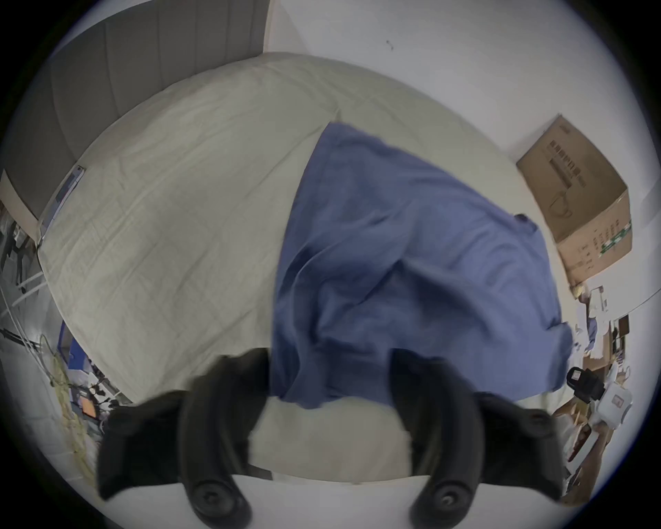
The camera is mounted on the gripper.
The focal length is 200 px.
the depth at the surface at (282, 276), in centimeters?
The surface at (282, 276) sits about 15 cm away.
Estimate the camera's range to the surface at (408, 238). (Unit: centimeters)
Close to 19 cm.
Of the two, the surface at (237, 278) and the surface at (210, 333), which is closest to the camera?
The surface at (210, 333) is nearer the lens.
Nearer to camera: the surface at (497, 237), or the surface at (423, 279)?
The surface at (423, 279), it seems.
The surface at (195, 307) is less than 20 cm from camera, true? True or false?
True
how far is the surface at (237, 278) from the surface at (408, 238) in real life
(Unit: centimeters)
Around 16 cm, point to point.
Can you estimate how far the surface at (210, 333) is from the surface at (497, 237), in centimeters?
About 40 cm, straight-line.
